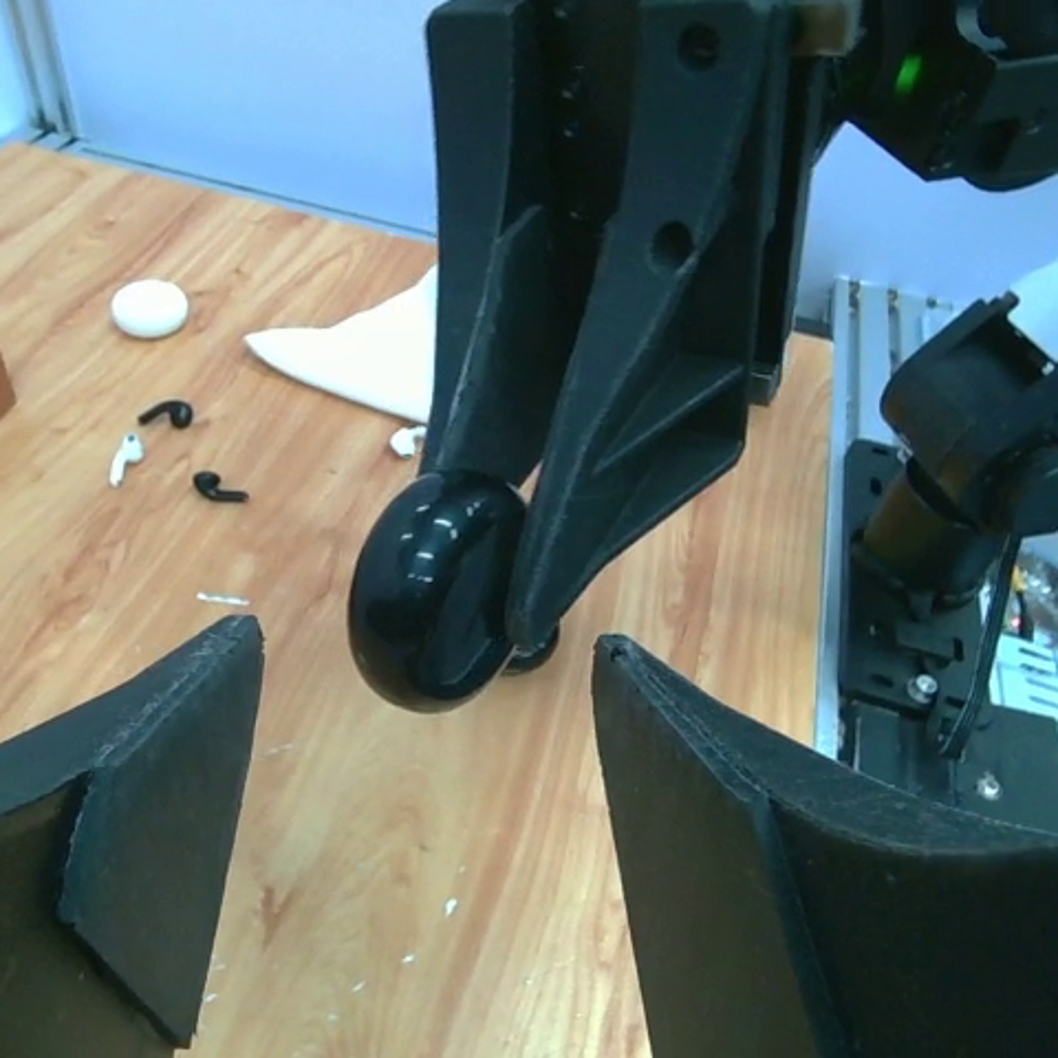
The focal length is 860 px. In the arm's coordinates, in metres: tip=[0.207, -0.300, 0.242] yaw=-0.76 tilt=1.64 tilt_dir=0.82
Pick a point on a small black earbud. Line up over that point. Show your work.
Small black earbud: pixel (206, 483)
Where the gripper would land: (416, 685)
Gap right in the image ≈ -0.119 m
Gap up in the image ≈ 0.261 m
Image right, in the arm's axes = (cos(yaw), sin(yaw)) = (cos(-0.76), sin(-0.76)) = (0.725, -0.689)
Image up, in the arm's axes = (-sin(yaw), cos(yaw)) = (0.689, 0.725)
Move = gap right × image right + gap up × image up = -0.119 × (0.725, -0.689) + 0.261 × (0.689, 0.725) = (0.094, 0.271) m
Goal = tip + move = (0.207, -0.300) + (0.094, 0.271) = (0.301, -0.029) m
Distance to move = √(0.094² + 0.271²) = 0.287 m
Already lined up (within 0.02 m)? 0.287 ≥ 0.02, so no
